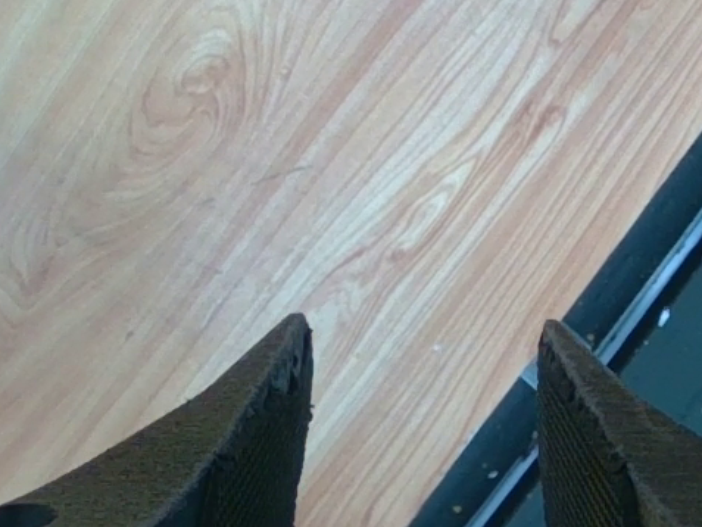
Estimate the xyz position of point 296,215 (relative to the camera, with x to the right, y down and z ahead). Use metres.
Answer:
(-0.018, -0.016, 0.325)

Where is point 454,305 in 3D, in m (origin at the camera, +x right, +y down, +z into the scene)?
(0.039, 0.015, 0.353)

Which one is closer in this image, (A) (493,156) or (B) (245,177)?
(B) (245,177)

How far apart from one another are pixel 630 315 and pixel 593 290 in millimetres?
26

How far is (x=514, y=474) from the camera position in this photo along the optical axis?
1.293 ft

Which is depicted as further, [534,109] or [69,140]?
[534,109]

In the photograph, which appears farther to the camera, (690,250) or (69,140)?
(690,250)

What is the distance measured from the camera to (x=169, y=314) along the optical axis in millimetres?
326

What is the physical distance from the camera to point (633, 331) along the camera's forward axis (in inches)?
15.19

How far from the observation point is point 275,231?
32.5 cm

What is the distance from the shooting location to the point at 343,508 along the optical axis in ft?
1.22

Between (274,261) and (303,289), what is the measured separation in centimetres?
1.5

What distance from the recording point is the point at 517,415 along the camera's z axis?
0.38 metres

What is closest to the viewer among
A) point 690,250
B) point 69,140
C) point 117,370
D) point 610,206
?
point 69,140

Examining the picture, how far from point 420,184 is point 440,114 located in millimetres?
26

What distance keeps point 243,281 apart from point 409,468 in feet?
0.34

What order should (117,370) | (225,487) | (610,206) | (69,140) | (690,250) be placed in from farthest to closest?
(690,250) > (610,206) > (117,370) > (69,140) > (225,487)

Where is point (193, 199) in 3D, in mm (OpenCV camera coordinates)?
(-50, -21, 313)

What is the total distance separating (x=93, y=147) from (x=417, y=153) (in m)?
0.11

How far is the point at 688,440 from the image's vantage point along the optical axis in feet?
0.32

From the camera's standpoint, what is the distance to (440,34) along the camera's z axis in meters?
0.32

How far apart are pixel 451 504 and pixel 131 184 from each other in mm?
184

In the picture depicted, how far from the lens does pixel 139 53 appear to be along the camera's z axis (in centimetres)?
29.3
